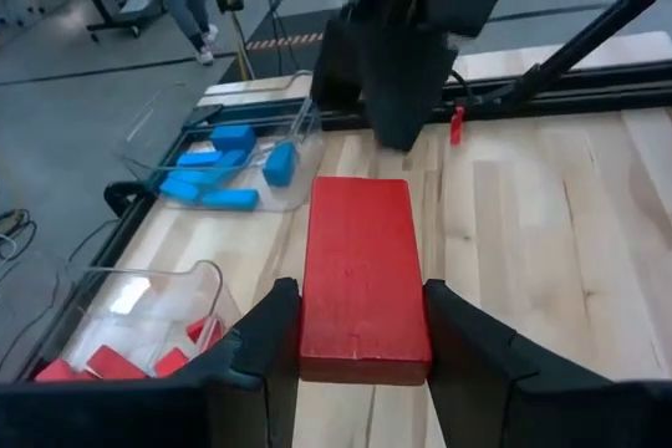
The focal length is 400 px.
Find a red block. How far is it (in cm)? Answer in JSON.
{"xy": [365, 341], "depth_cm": 8.9}
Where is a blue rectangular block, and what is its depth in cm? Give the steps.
Pixel: (232, 137)
Opposite edges: (210, 138), (255, 138)
Apparent size = 255 − 210 = 45 px
True size ≈ 6.8 cm
Depth = focal length × true size ÷ apparent size = 400 × 6.8 ÷ 45 = 60.4 cm
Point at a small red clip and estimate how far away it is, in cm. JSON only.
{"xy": [456, 125], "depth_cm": 54.5}
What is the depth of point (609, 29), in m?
0.441
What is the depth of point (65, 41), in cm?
429.7
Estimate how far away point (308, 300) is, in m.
0.097
